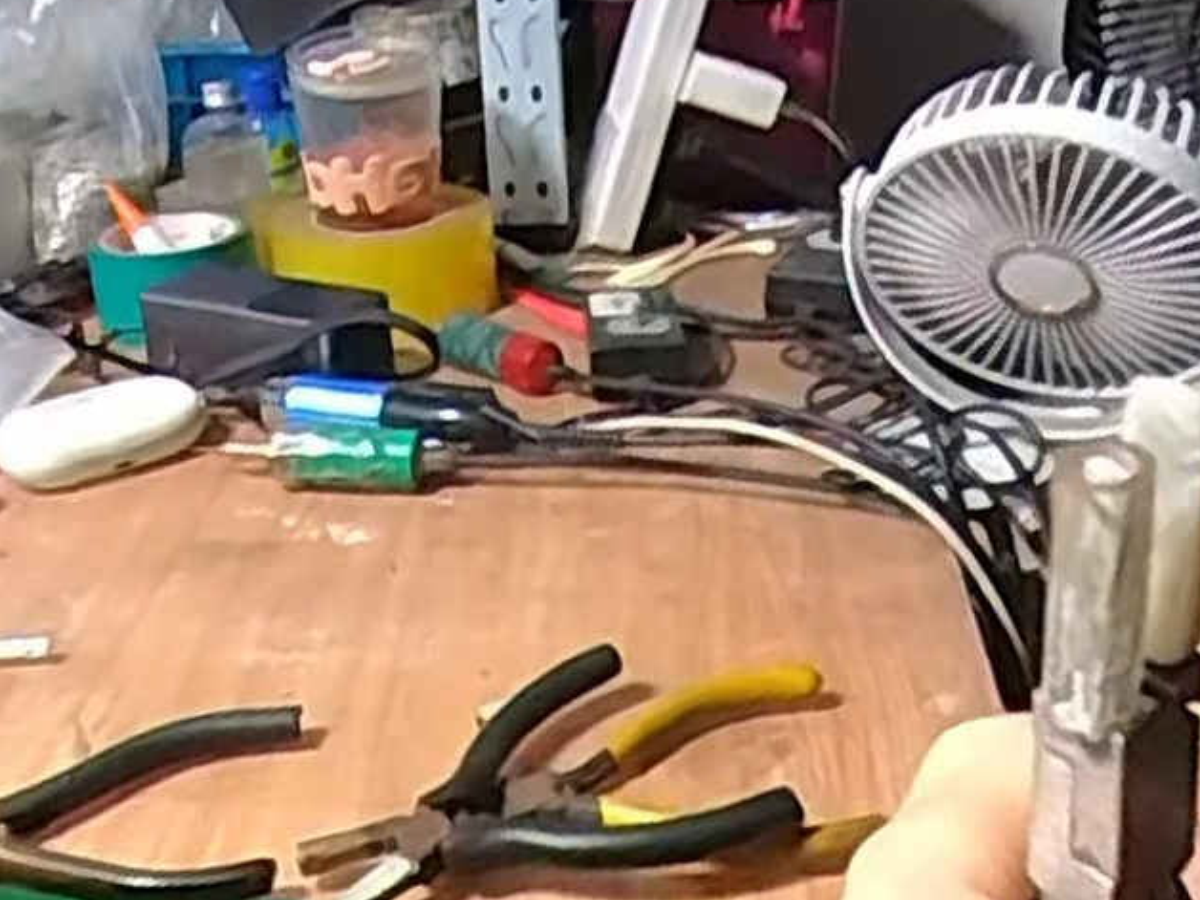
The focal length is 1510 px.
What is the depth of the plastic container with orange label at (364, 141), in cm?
80.4
